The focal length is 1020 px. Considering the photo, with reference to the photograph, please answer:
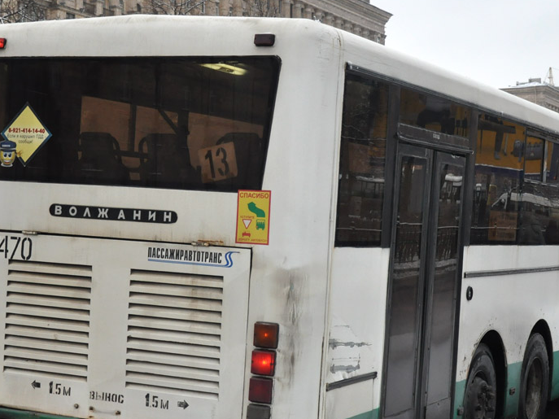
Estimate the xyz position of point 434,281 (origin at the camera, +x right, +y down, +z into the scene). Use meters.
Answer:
(1.05, 0.49, 6.86)

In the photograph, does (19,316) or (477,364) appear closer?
(19,316)

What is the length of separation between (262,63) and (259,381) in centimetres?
174

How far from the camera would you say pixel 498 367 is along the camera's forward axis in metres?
8.26

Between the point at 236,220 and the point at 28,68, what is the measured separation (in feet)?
5.84

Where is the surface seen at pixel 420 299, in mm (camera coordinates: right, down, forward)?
(927, 595, 6677)

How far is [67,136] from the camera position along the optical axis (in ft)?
20.1

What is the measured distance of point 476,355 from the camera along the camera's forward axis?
25.3 feet

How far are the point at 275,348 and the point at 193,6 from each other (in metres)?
27.3

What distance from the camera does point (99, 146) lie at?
6018 millimetres

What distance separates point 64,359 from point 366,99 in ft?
7.66

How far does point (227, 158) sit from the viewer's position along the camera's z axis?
18.5ft

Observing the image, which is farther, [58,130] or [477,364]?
[477,364]

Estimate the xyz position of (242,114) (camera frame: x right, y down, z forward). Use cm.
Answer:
(-21, -52, 562)

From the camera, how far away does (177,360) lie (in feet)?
18.7

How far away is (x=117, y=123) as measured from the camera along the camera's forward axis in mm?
5984

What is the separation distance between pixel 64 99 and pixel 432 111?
93.1 inches

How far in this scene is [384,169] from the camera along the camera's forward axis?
6.09m

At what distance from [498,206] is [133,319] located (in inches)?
132

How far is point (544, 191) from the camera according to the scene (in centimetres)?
894
